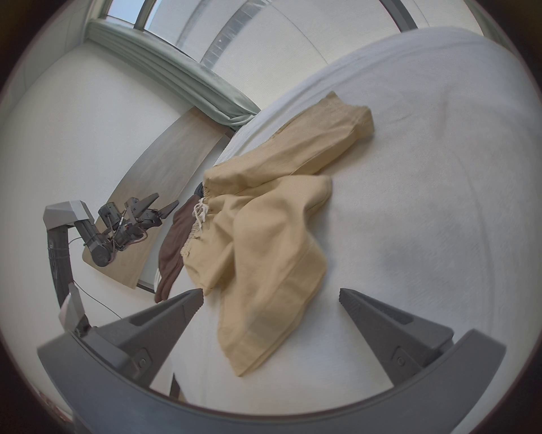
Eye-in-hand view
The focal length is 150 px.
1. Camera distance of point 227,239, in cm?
23 cm
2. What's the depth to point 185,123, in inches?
38 in
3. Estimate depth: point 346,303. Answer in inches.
3 in
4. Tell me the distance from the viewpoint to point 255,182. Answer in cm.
22 cm
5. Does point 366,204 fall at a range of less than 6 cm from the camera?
no
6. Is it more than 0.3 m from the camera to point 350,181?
no
